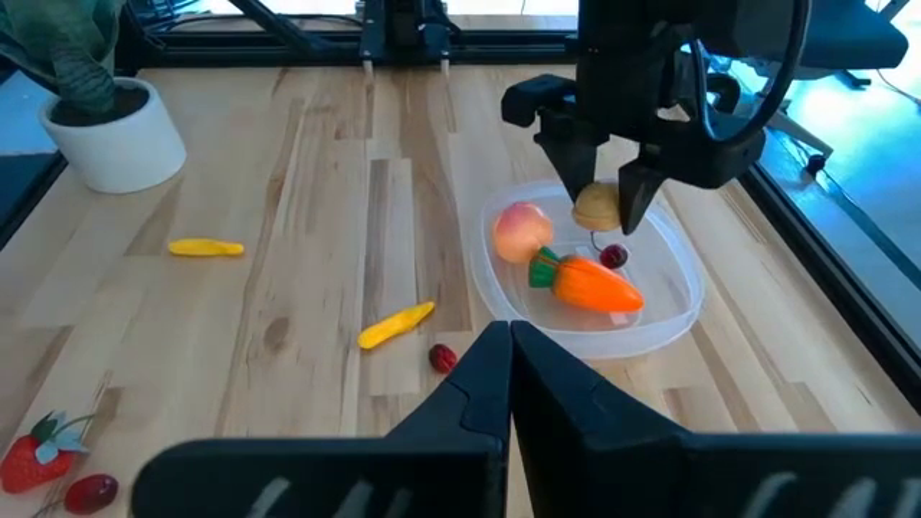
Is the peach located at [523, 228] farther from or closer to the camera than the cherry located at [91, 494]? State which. Farther
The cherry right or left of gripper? Left
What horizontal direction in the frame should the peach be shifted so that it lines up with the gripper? Left
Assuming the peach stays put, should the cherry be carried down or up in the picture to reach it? Up
